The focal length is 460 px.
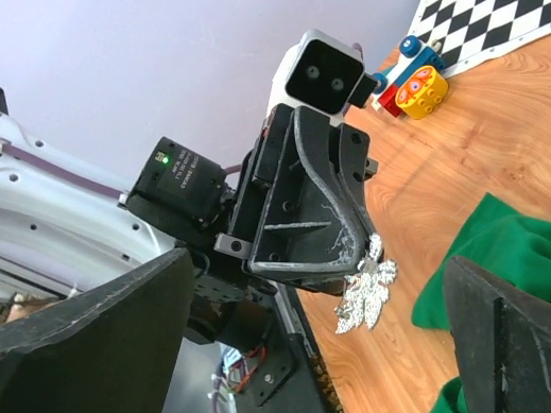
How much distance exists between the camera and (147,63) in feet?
2.415

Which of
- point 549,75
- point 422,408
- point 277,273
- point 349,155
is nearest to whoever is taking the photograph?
point 277,273

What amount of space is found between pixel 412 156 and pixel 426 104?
0.070 meters

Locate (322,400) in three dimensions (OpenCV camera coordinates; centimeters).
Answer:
(4.8, 19.6, 45.8)

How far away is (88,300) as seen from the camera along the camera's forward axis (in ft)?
0.346

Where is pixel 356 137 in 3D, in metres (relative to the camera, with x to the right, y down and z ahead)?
(0.050, -0.043, 0.277)

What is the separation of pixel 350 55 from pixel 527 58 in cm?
30.2

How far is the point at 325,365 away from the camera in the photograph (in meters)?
0.479

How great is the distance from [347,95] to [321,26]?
51.8 cm

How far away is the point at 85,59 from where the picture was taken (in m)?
0.720

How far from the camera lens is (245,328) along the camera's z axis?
56.6cm

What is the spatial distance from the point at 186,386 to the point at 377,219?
0.398m

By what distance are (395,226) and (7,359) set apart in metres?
0.467

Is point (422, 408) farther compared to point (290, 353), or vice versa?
point (290, 353)

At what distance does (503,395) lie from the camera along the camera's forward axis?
0.292ft

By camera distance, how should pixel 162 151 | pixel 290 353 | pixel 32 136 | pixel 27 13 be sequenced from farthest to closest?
pixel 27 13 → pixel 290 353 → pixel 32 136 → pixel 162 151

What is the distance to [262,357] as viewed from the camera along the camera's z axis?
566 millimetres

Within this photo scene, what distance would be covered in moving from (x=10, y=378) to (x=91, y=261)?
16.55 inches

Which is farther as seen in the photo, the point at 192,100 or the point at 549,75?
the point at 192,100

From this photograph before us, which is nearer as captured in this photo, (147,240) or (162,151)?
(162,151)

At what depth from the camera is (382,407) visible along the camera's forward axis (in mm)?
389

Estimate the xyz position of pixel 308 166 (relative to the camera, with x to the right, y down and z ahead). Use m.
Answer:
(0.018, -0.021, 0.239)

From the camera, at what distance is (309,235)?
0.760ft
